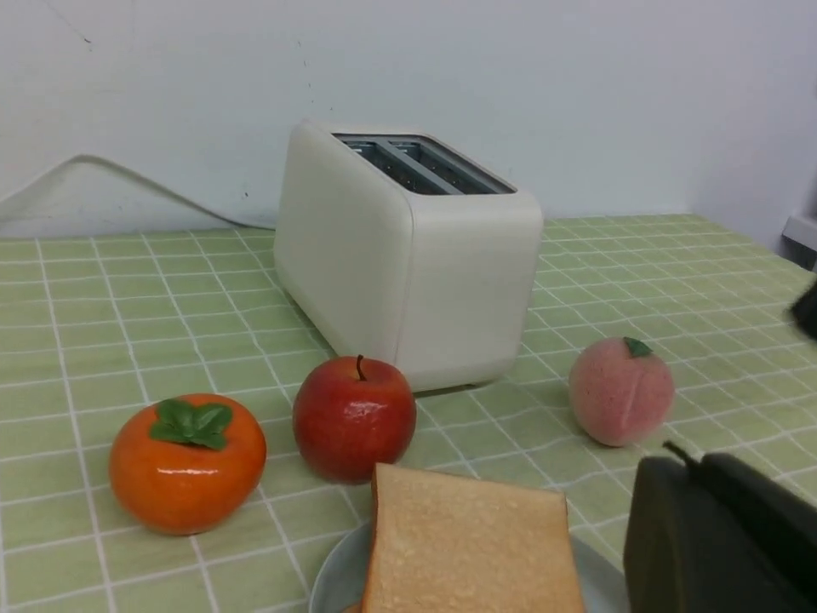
The real width of the pink peach seen at (620,391) is roughly 7.3 centimetres.
Ranking the pink peach seen at (620,391) and the plate seen at (335,578) by depth, the farther comes out as the pink peach.
